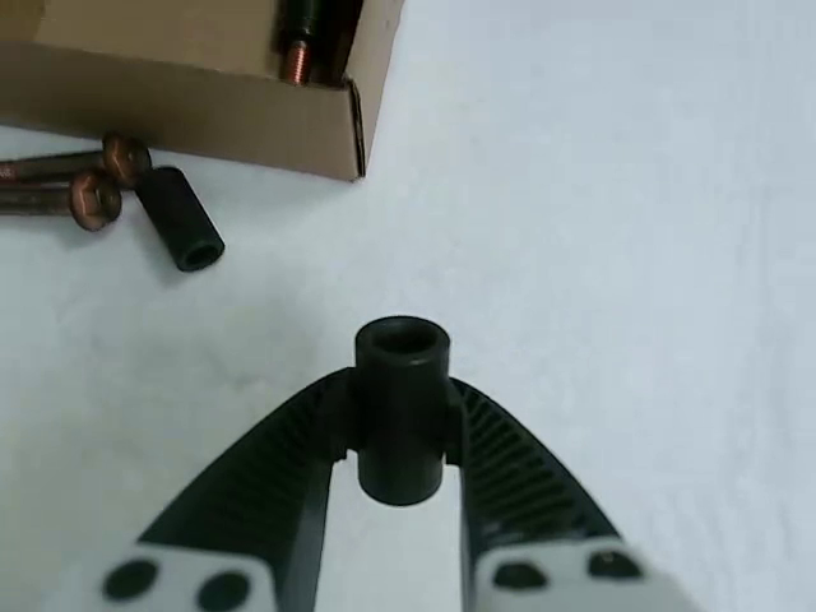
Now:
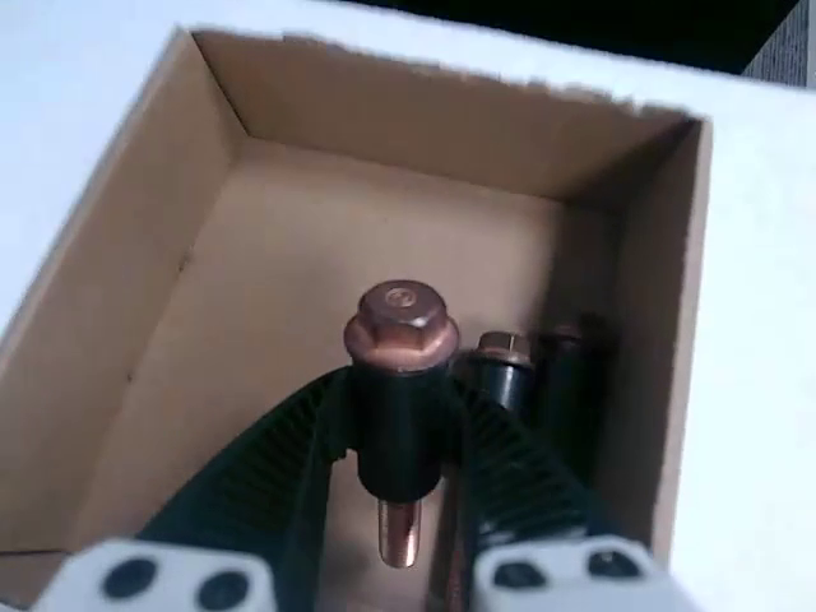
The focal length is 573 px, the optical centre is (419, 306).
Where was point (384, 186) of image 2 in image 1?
out of view
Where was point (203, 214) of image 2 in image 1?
out of view
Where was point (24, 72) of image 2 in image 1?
out of view
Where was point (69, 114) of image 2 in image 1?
out of view
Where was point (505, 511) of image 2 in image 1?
on the gripper
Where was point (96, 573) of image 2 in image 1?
on the gripper
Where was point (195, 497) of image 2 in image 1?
on the gripper
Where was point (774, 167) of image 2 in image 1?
out of view
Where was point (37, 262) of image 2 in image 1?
out of view
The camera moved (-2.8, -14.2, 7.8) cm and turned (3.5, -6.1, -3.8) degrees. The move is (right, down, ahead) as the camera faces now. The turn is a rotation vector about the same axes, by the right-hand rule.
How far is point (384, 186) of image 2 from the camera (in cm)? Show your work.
Same point in image 1: out of view, so can't triangulate
Depth ≈ 21.4 cm
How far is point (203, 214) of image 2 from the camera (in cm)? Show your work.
Same point in image 1: out of view, so can't triangulate
Depth ≈ 20.8 cm
